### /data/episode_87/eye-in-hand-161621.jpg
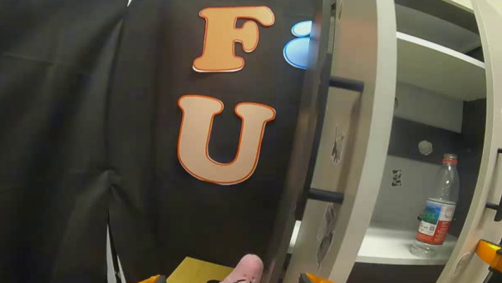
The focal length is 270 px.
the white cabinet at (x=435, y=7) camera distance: 427 millimeters
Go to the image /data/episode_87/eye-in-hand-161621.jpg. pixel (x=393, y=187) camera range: 660 millimeters
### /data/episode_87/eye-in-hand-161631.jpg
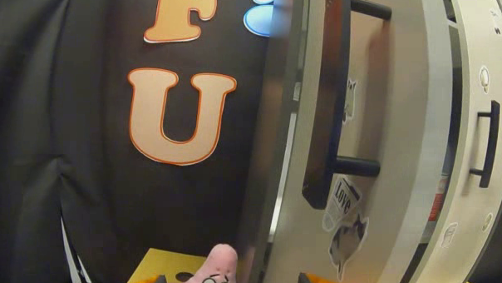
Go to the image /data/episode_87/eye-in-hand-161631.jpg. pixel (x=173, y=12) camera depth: 706 millimeters
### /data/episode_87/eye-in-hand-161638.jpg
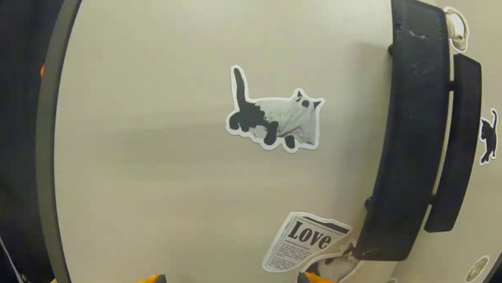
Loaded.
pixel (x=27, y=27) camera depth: 512 millimeters
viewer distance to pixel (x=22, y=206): 561 millimeters
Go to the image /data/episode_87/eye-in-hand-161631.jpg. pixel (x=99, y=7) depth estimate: 673 millimeters
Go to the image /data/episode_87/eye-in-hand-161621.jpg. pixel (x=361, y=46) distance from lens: 209 millimeters
